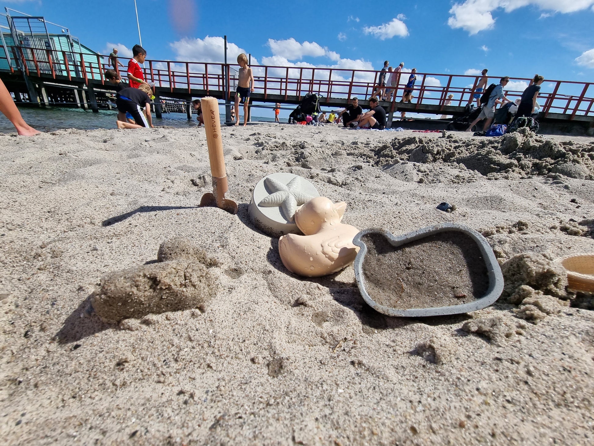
the round sand mold at (277,213) or the sand mound at (157,285) in front: The sand mound.
breadth of the round sand mold at (277,213): 8.2 centimetres.
the duck-shaped sand mold at (319,239) width estimate: 8.6 centimetres.
